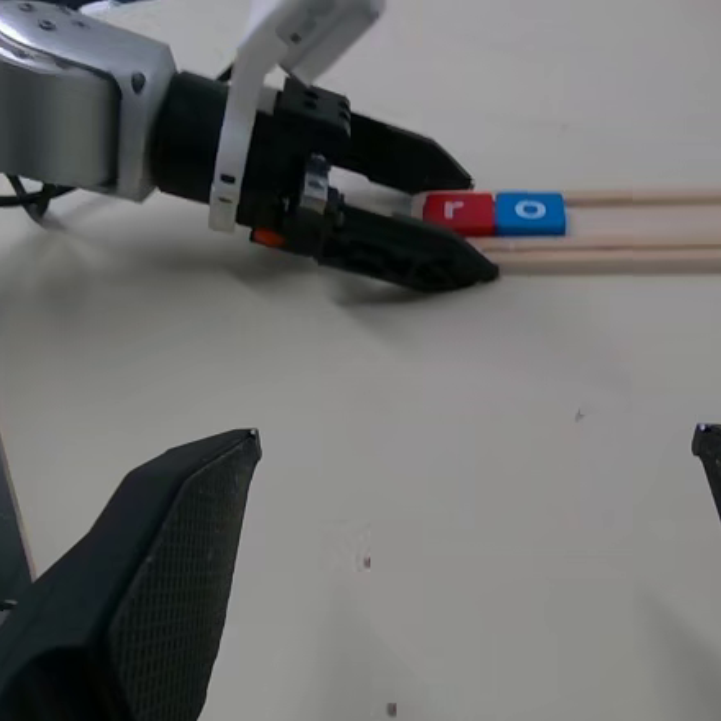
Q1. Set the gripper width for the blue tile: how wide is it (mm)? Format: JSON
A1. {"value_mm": 31}

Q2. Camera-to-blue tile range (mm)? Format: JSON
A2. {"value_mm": 296}

